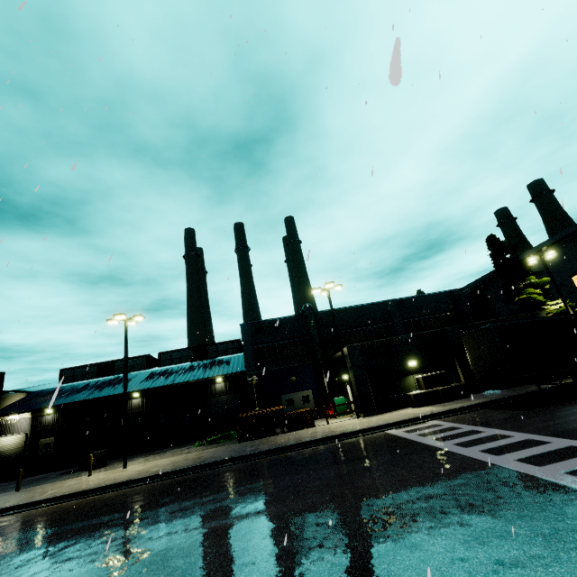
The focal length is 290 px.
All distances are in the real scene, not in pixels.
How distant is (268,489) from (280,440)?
8120 millimetres

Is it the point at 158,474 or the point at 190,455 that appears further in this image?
the point at 190,455

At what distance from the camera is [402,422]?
15883 mm

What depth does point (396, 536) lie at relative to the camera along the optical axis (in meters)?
5.33

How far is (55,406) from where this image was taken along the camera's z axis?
27109 millimetres

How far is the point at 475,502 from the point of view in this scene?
6008mm

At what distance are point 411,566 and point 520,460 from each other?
217 inches

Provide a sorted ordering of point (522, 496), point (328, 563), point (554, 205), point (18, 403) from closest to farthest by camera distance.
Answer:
point (328, 563)
point (522, 496)
point (18, 403)
point (554, 205)

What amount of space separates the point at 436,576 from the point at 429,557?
0.47 metres

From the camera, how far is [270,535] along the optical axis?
6.34 meters

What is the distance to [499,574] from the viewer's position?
3.94 metres

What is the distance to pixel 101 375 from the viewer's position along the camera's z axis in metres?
36.8

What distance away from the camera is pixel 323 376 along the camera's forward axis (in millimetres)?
27422

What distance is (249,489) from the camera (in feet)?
32.6

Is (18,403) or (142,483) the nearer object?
(142,483)

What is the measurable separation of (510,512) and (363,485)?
12.2ft

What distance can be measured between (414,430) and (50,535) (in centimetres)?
1460

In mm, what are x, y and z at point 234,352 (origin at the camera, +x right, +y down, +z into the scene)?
(-7257, 8721, 39031)

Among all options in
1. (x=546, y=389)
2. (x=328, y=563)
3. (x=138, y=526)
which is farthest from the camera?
(x=546, y=389)

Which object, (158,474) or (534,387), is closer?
(158,474)

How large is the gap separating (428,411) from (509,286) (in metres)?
18.8

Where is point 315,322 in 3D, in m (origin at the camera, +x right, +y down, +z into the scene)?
(2.70, 3.43, 29.28)

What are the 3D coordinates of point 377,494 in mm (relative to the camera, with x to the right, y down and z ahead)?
(2275, 5277, 7391)
